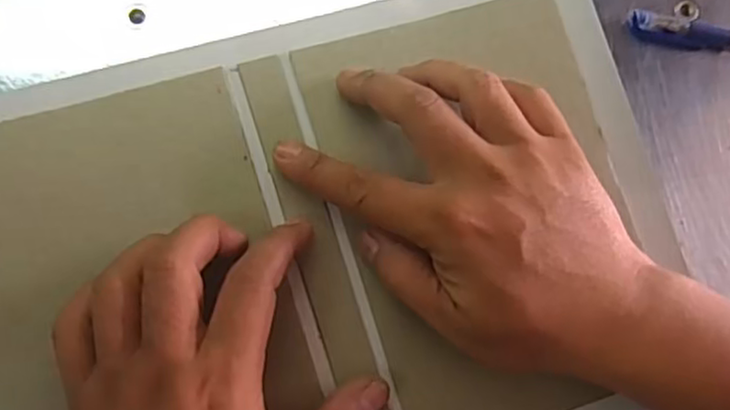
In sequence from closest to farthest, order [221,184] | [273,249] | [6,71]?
[273,249] → [221,184] → [6,71]

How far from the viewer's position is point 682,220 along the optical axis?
40.3 centimetres

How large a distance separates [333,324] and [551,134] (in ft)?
0.44

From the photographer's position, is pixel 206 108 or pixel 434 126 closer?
pixel 434 126

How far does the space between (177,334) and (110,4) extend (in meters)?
0.22

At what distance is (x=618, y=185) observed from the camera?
349mm

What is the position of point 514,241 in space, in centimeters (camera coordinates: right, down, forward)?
(6.2, 1.5, 28.1)

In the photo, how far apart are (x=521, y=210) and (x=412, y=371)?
0.09 meters

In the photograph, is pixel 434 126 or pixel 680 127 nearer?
pixel 434 126

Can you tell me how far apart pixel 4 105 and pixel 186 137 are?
0.287 ft

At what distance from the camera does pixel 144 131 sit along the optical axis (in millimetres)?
333

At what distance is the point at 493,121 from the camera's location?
0.989ft

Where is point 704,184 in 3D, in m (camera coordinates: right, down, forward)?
(0.207, -0.012, 0.407)

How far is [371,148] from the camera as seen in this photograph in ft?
1.12

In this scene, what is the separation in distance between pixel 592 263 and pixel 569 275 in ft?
0.04

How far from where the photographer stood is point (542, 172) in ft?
0.96

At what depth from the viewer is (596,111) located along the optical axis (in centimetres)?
35.4

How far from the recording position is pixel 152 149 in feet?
1.09

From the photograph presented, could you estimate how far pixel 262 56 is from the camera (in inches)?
13.59

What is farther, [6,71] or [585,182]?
[6,71]

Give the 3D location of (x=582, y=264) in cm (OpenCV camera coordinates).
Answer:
(9.3, 2.5, 28.5)

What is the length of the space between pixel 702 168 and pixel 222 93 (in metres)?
0.29

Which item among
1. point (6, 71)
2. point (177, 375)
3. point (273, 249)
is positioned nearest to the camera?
point (177, 375)
